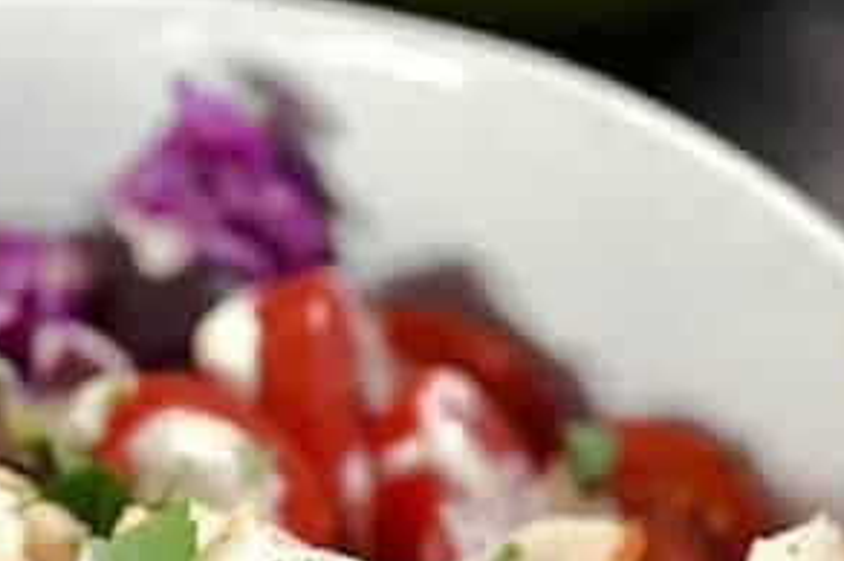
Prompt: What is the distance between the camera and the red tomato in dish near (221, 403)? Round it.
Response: approx. 46 cm

